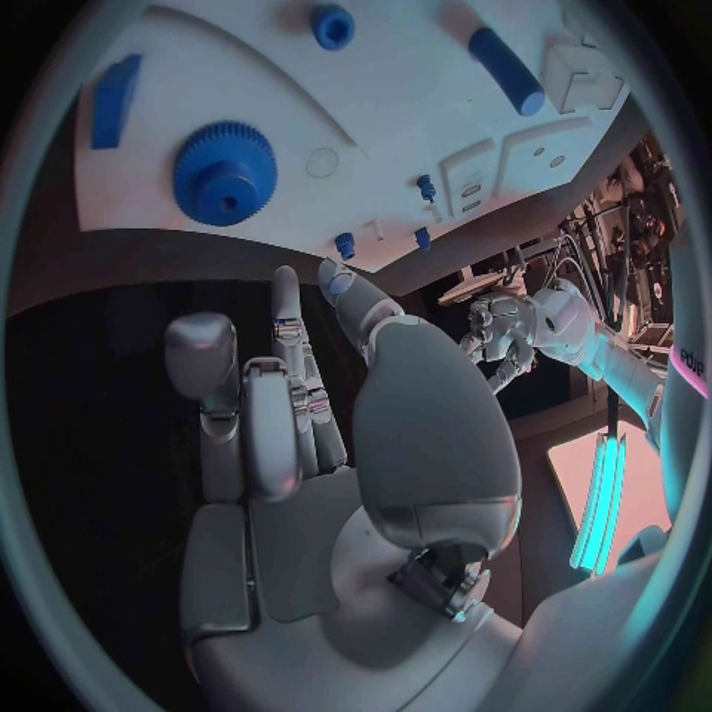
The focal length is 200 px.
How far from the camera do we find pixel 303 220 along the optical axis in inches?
6.31

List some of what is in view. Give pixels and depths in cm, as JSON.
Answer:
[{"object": "gear", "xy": [226, 169], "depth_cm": 6.9}]

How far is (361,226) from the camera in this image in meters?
0.203

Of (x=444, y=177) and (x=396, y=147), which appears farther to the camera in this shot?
(x=444, y=177)

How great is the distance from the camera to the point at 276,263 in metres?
0.220

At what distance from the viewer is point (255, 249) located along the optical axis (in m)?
0.177

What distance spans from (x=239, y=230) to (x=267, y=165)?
0.075 meters

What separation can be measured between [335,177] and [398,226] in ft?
0.411

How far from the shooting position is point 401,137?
0.337 ft

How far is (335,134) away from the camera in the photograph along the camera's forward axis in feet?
0.300

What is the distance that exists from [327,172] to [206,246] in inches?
4.41

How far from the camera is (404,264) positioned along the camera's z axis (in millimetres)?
392

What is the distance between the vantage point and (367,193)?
0.505ft

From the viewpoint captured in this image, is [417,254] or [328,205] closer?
[328,205]

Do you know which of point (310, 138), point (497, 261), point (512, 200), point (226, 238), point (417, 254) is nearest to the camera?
point (310, 138)

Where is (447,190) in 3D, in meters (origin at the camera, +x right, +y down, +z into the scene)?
(0.101, -0.138, 0.167)

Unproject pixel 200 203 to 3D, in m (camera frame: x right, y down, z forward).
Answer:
(-0.077, -0.063, 0.075)

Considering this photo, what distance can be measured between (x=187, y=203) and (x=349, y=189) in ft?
0.390
